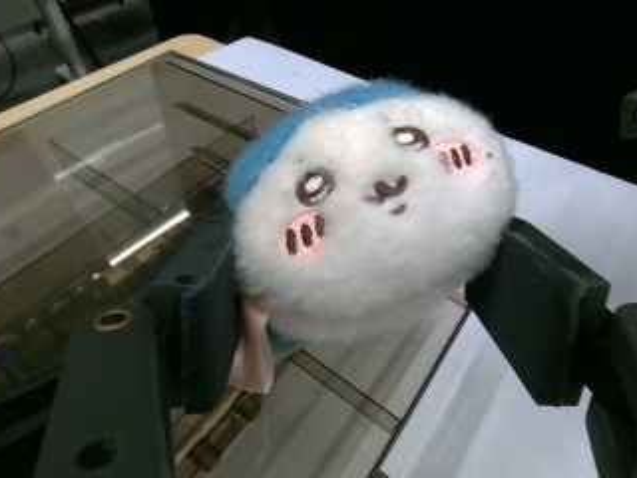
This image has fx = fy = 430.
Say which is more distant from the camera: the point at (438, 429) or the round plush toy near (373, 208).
The point at (438, 429).

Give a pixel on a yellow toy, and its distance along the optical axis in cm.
Yellow toy not visible.

